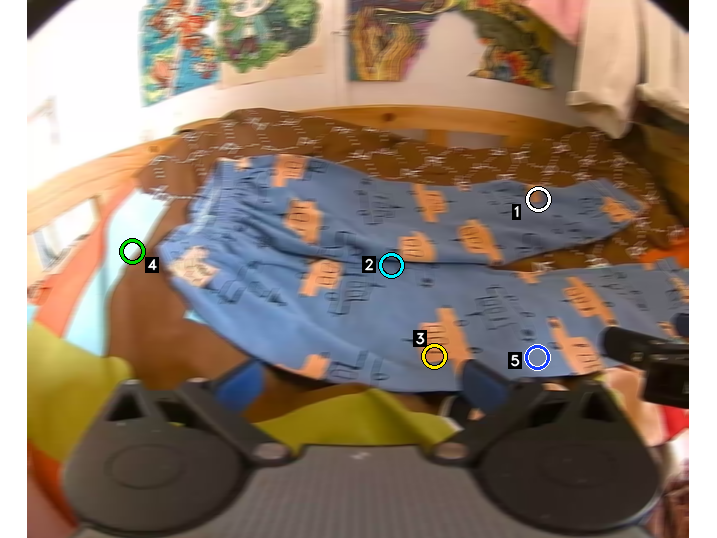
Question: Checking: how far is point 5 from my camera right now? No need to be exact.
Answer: Roughly 22 cm.

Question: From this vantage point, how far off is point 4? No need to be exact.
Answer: Roughly 22 cm.

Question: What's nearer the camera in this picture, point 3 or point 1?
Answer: Point 3, I think.

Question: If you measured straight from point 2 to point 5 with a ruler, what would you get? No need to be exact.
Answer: Approximately 19 cm.

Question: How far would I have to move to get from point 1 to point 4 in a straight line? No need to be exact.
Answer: It comes to 53 cm.

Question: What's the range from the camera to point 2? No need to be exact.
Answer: Looks like 35 cm.

